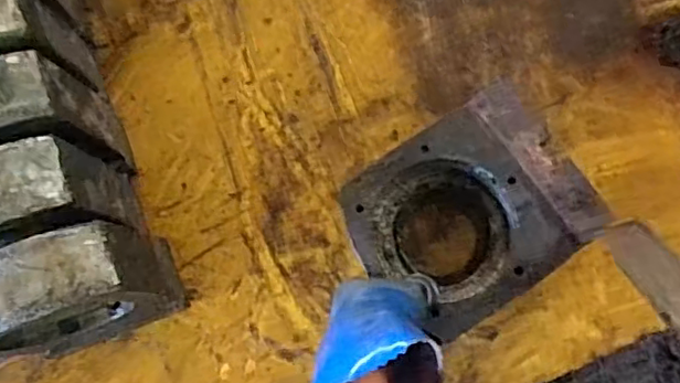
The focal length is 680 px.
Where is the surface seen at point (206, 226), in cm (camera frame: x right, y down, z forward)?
(-12.9, 3.4, 65.0)

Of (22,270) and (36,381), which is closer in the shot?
(22,270)

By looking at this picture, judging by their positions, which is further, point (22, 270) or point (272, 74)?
point (272, 74)

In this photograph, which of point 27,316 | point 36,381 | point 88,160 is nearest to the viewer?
point 27,316

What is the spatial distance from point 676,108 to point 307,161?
13.06 inches

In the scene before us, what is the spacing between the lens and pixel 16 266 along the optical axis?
0.47 metres

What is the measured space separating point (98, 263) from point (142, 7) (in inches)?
12.26

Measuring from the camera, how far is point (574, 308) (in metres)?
0.60

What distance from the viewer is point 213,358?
0.62 m

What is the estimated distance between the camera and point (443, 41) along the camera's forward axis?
2.156 ft

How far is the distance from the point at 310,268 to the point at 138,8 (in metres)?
0.32

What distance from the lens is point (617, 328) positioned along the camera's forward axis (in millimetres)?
596

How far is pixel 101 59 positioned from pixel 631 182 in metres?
0.51

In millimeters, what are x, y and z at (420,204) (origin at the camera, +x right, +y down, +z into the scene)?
(73, 13, 631)

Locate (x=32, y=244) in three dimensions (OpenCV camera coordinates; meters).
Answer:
(-0.223, 0.038, 0.478)

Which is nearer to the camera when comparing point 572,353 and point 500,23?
point 572,353

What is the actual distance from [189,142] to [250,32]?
0.12 m

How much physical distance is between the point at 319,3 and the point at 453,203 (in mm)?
235

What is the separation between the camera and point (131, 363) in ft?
2.05

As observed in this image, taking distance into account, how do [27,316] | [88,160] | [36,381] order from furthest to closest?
[36,381] > [88,160] > [27,316]

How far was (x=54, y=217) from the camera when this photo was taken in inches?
19.63

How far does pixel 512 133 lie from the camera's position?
21.78 inches

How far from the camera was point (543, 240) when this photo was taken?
21.63 inches
